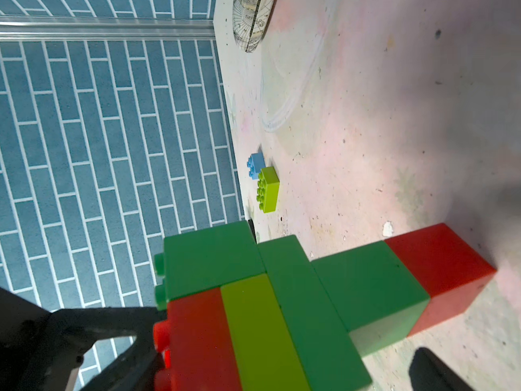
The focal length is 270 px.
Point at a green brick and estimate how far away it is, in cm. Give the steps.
Location: (212, 256)
Opposite edges: (164, 270), (255, 242)
Apparent span = sqrt((255 - 164)^2 + (270 - 242)^2) = 95 px
True span ≈ 3.7 cm
Distance from the camera = focal length * true span / apparent span = 270 * 3.7 / 95 = 10.5 cm
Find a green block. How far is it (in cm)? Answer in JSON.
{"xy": [380, 300], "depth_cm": 10.4}
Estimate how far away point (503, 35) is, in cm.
10.2
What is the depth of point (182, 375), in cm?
7.8
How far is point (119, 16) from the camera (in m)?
0.647
